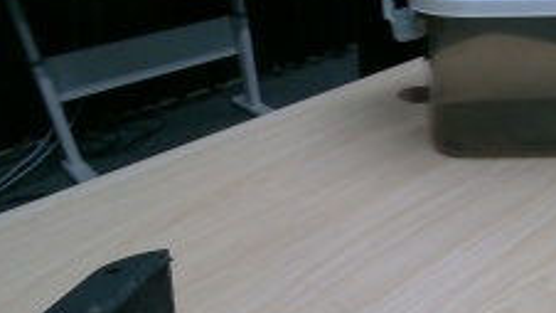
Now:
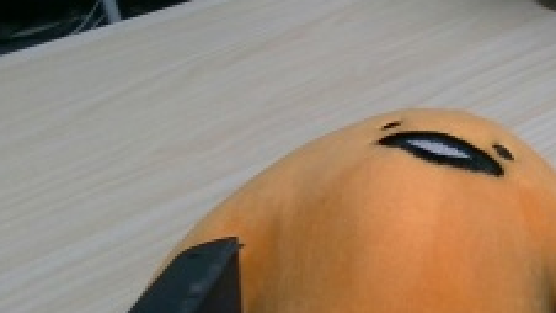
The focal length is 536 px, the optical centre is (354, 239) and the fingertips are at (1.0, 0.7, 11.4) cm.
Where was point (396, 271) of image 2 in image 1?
out of view
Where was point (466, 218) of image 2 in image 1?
out of view
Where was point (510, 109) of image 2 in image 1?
[410, 259]
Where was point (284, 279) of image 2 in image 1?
out of view
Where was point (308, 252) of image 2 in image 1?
out of view
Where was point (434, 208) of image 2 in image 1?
out of view
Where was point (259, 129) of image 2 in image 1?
[189, 295]
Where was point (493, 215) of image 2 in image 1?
out of view
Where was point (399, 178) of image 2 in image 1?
out of view
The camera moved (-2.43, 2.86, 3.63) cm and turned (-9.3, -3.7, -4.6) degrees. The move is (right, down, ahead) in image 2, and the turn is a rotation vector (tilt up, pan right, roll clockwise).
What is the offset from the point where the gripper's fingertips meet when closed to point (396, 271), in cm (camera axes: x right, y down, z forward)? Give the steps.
Match in image 1: out of view, so can't triangulate
Depth ≈ 9.2 cm
Right of the camera = (x - centre x) · depth / focal length = (396 - 354) · 9.2 / 536 = 0.7 cm
Down from the camera = (y - centre y) · depth / focal length = (271 - 239) · 9.2 / 536 = 0.5 cm
From the fingertips = (right, down, depth) - fingertips = (0.7, 0.5, 9.2) - (1.0, 0.7, 11.4) = (-0.3, -0.2, -2.2) cm
Is that point where the fingertips would close? yes
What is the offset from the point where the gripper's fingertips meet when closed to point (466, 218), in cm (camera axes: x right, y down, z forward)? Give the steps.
Match in image 1: out of view, so can't triangulate
Depth ≈ 10.0 cm
Right of the camera = (x - centre x) · depth / focal length = (466 - 354) · 10.0 / 536 = 2.1 cm
Down from the camera = (y - centre y) · depth / focal length = (218 - 239) · 10.0 / 536 = -0.4 cm
From the fingertips = (right, down, depth) - fingertips = (2.1, -0.4, 10.0) - (1.0, 0.7, 11.4) = (1.1, -1.1, -1.4) cm
Is that point where the fingertips would close? maybe
